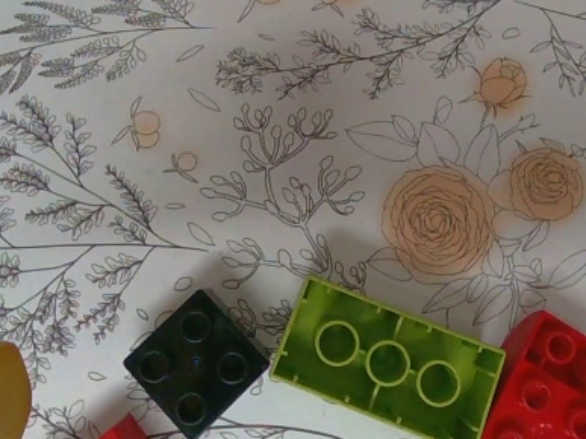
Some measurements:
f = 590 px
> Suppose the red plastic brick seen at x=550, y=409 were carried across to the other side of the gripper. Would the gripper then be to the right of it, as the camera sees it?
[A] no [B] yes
[B]
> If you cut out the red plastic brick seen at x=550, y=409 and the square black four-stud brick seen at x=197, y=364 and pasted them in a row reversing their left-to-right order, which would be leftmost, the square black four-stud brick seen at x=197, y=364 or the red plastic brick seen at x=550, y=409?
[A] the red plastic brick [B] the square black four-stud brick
[A]
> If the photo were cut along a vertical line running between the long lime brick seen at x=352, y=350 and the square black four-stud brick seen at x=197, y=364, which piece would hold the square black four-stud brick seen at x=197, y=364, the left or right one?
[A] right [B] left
[B]
